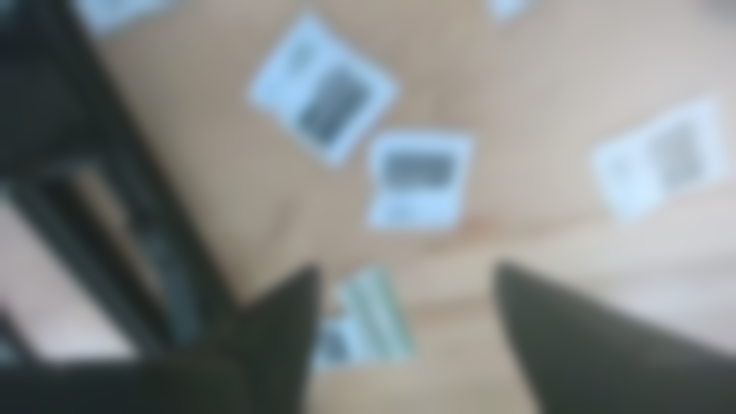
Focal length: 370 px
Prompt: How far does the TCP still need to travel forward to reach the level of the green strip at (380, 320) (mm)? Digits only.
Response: 113

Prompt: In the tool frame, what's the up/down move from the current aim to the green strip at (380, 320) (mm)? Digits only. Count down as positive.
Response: 99

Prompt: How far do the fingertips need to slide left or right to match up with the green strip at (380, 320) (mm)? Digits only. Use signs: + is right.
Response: -5

